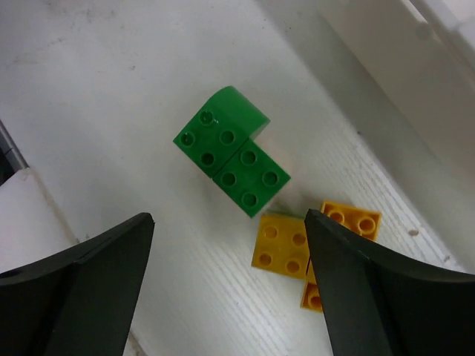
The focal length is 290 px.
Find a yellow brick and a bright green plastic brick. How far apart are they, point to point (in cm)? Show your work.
Yellow brick: at (280, 251), depth ~ 16.6 cm
Bright green plastic brick: at (251, 178), depth ~ 15.8 cm
Offset in the image plane ~ 4.5 cm
Depth offset = 16.6 - 15.8 = 0.8 cm
Distance = sqrt(offset in the image plane**2 + depth offset**2) = sqrt(4.5**2 + 0.8**2) = 4.6 cm
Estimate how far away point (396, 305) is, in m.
0.06
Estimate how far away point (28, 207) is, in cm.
22.9
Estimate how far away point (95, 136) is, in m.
0.22
